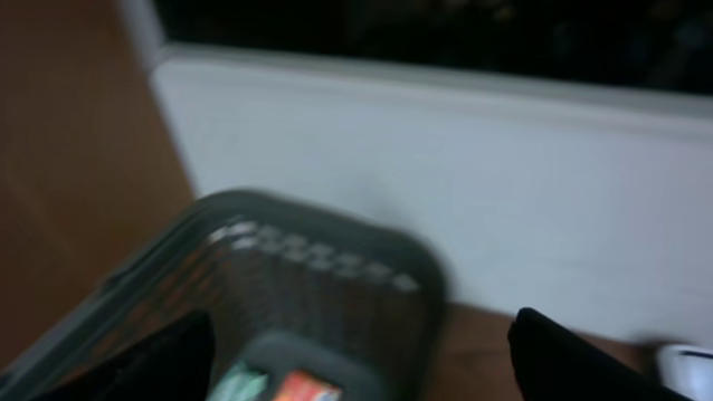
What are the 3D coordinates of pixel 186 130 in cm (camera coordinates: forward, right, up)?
(57.9, -27.2, 11.2)

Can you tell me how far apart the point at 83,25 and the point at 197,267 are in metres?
0.324

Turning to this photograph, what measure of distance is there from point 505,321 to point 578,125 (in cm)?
34.4

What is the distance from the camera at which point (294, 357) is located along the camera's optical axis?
0.523 metres

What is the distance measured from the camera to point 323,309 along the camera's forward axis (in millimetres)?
496

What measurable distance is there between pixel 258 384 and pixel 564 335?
1.577 ft

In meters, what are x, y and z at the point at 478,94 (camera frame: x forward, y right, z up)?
(0.418, 0.142, 0.123)

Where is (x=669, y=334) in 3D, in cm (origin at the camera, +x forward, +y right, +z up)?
(49.6, 43.7, -18.7)

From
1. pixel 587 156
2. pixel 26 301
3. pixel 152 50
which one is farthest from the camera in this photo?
pixel 152 50

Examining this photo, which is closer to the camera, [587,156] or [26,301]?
[587,156]

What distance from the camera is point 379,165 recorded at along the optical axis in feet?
1.651

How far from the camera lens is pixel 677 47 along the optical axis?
379mm

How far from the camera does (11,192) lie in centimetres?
40.1

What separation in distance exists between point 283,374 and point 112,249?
0.305 meters

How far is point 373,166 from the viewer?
0.507 meters

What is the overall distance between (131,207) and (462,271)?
511 mm

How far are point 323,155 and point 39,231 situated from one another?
0.360m

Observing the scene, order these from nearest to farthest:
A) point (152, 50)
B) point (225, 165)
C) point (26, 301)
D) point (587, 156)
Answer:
point (587, 156) → point (26, 301) → point (152, 50) → point (225, 165)

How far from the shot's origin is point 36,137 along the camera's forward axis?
0.413 metres

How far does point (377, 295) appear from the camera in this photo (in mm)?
423

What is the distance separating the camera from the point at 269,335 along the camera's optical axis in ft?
1.802

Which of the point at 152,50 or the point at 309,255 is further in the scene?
the point at 152,50

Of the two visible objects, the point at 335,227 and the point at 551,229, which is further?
the point at 551,229
